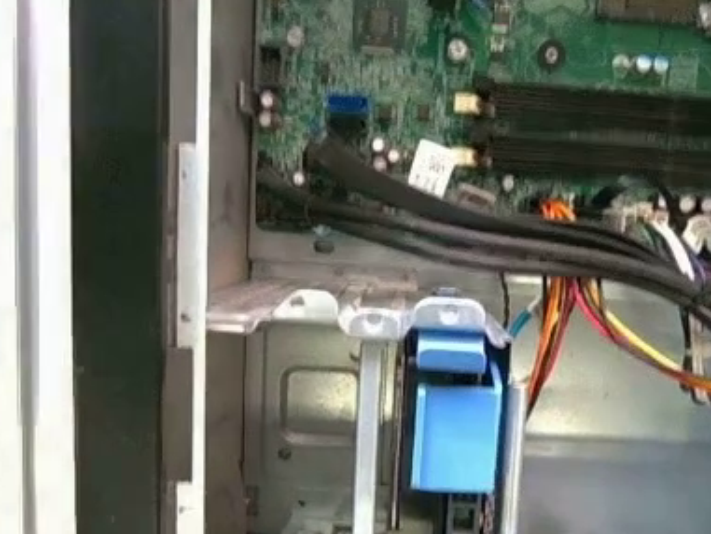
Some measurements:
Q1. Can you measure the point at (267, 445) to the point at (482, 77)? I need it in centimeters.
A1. ~19 cm

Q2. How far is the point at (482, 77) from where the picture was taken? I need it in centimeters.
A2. Around 29 cm.

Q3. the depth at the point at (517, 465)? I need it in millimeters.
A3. Close to 188 mm.

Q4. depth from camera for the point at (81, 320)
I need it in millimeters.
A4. Approximately 165 mm.

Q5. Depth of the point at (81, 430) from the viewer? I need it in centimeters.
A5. Roughly 17 cm from the viewpoint.

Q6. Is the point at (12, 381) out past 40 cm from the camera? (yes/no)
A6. no

